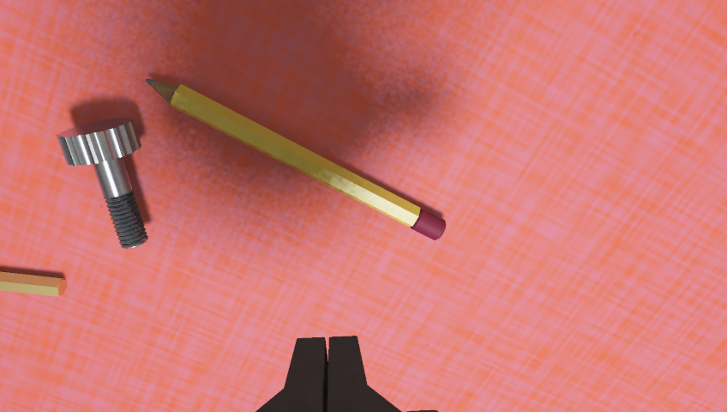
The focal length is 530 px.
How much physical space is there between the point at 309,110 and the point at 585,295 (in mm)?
163

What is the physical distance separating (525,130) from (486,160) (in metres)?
0.021

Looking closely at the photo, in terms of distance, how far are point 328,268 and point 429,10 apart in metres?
0.124

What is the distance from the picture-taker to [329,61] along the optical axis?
0.716ft

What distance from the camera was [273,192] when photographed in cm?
23.9

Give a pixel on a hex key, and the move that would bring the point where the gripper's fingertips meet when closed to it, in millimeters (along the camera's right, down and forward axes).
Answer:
[32,284], offset (-145, 0, 113)

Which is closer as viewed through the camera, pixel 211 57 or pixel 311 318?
pixel 211 57

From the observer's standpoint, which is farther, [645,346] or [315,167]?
[645,346]

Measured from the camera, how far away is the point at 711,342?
0.902 feet

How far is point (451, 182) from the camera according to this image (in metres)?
0.239

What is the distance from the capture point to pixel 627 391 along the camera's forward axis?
0.938 ft

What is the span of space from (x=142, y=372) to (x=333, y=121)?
16.7 centimetres

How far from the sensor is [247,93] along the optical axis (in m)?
0.223

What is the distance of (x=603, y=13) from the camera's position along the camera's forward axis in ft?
0.700

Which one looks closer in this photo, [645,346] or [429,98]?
[429,98]

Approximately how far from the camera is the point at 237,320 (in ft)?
0.867

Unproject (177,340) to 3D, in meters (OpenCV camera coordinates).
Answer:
(-0.094, 0.068, 0.268)

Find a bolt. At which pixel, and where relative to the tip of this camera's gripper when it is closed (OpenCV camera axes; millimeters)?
(110, 170), offset (-94, -51, 82)

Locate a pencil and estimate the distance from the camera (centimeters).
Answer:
[299, 158], 22.3 centimeters

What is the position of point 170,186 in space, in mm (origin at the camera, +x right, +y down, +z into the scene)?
(-87, -9, 237)
